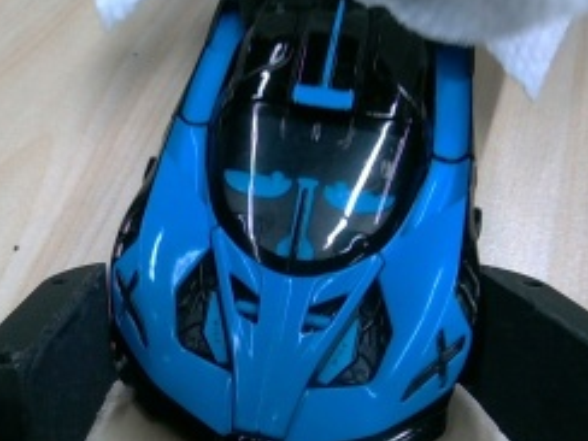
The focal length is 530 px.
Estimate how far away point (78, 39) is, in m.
0.161
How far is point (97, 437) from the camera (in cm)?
10.6
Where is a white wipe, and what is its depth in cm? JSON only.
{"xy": [504, 13], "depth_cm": 10.9}
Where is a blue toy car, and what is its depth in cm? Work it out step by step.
Position in the image: (295, 263)
Endpoints: (144, 184), (475, 288)
Apparent size = √((475 − 144)² + (288 − 184)²) = 347 px
Real size ≈ 5.8 cm
Depth = focal length × real size ÷ apparent size = 530 × 5.8 ÷ 347 = 8.9 cm
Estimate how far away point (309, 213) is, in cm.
8.9
